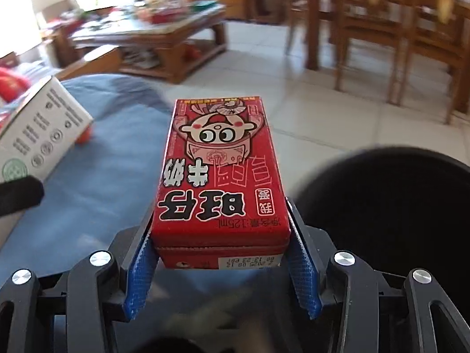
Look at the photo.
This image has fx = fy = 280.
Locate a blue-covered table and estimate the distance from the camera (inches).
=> column 93, row 190, 11.0 inches
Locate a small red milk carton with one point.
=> column 221, row 180
